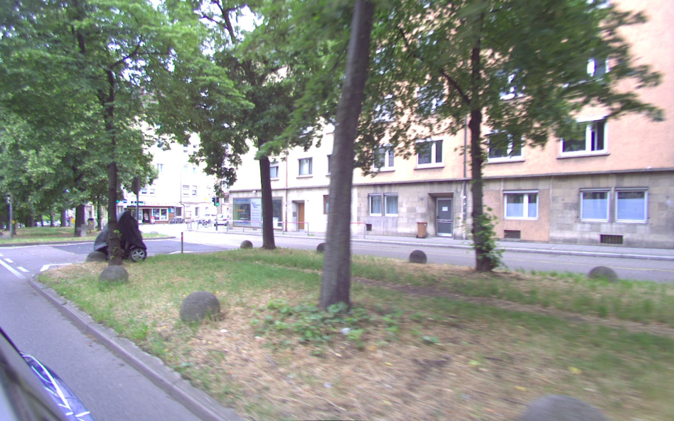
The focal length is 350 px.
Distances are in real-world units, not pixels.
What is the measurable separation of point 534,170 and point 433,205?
17.5 feet

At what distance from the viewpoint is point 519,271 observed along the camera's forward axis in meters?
7.79

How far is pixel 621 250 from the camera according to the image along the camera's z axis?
12654mm

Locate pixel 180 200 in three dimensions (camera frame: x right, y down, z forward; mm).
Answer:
(-23700, -1343, 55096)

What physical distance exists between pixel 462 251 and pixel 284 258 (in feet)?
25.9

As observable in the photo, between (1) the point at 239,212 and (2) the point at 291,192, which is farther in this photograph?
(1) the point at 239,212

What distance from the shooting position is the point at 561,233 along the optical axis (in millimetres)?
15212

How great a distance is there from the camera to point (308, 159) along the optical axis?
2622 centimetres

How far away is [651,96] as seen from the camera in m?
3.50

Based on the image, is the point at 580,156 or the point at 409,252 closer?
the point at 409,252

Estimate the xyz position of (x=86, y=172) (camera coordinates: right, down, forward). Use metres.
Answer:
(-14.12, -2.08, 20.19)

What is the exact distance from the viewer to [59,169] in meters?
19.5

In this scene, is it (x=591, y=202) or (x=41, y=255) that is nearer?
(x=41, y=255)

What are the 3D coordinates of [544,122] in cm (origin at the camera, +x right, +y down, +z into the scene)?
(363, -144, 598)

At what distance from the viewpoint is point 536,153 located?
1583 cm

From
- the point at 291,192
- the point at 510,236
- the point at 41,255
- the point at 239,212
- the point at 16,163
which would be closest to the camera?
the point at 41,255

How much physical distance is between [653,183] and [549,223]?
12.3 feet

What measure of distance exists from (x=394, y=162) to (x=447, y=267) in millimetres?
18218

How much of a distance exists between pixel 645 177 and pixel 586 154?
2.11 meters

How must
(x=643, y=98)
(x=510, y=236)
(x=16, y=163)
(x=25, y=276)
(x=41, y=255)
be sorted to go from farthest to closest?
(x=16, y=163) > (x=510, y=236) > (x=41, y=255) > (x=25, y=276) > (x=643, y=98)

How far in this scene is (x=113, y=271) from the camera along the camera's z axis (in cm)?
794

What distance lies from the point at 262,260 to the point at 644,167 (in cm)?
1461

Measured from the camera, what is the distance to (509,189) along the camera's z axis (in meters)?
16.7
